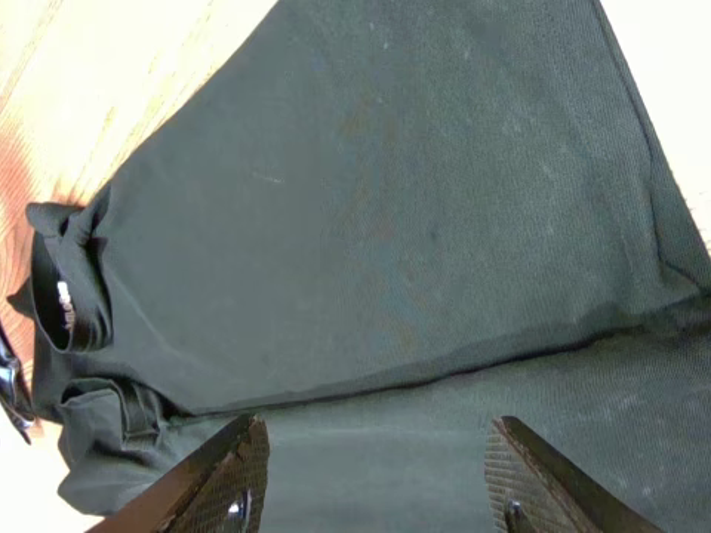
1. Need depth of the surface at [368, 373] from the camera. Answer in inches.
Roughly 11.4 in
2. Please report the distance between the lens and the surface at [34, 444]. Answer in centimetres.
Roughly 65.0 cm
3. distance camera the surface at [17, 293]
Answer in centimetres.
Roughly 53.2 cm
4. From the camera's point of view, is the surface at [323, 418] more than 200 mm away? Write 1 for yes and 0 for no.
1
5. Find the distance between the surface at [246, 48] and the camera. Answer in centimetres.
Roughly 27.1 cm
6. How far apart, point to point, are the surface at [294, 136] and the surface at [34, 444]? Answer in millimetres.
Roughly 627 mm
